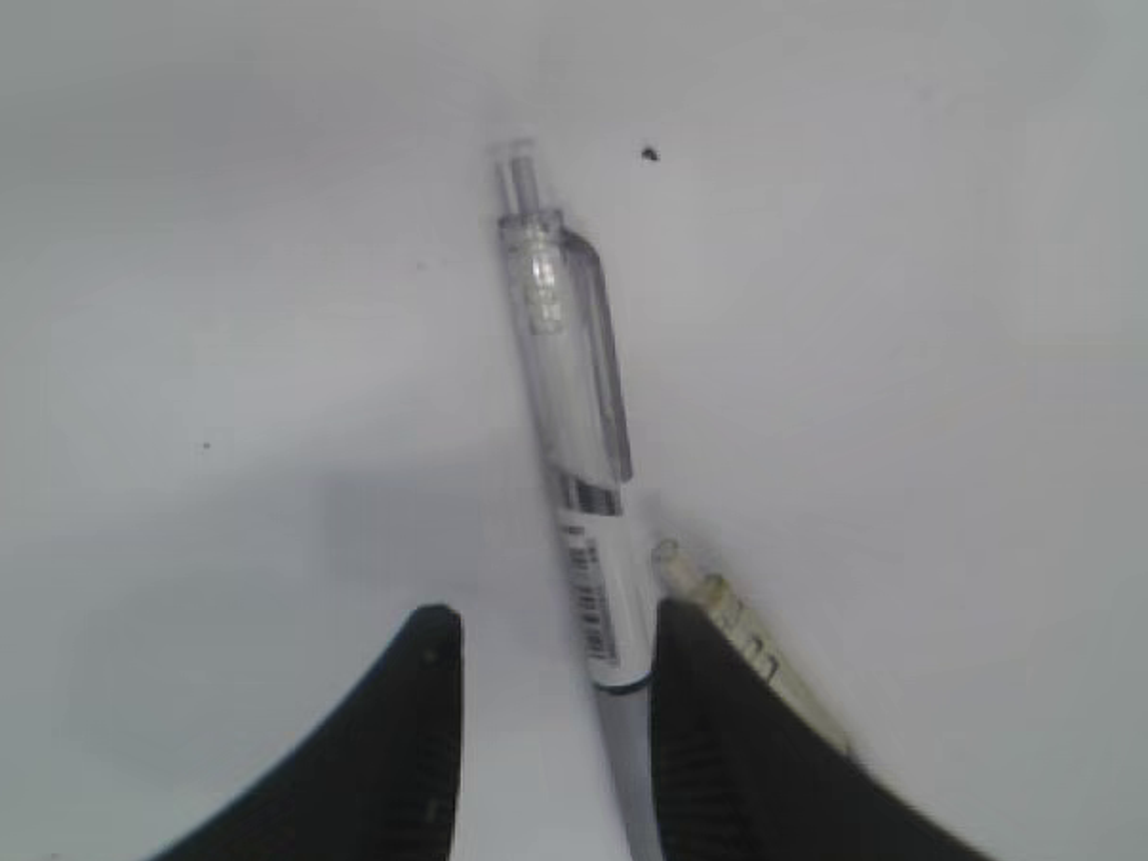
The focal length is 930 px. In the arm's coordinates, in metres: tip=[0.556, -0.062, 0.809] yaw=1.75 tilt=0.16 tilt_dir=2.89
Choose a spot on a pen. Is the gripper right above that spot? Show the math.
Pen: pixel (553, 267)
Spot straight below the gripper: (536, 543)
Offset right in the picture ≈ 0.003 m
Offset up in the picture ≈ 0.048 m
Picture right, in the arm's axes = (cos(yaw), sin(yaw)) = (cos(1.75), sin(1.75)) = (-0.178, 0.984)
Picture up, in the arm's axes = (-sin(yaw), cos(yaw)) = (-0.984, -0.178)
Move = offset right * picture right + offset up * picture up = 0.003 * (-0.178, 0.984) + 0.048 * (-0.984, -0.178) = (-0.048, -0.006) m
Target = tip + move = (0.556, -0.062) + (-0.048, -0.006) = (0.508, -0.068) m
Length of the move = sqrt((-0.048)^2 + (-0.006)^2) = 0.048 m
Lined up (within 0.02 m)? 0.048 >= 0.02, so no
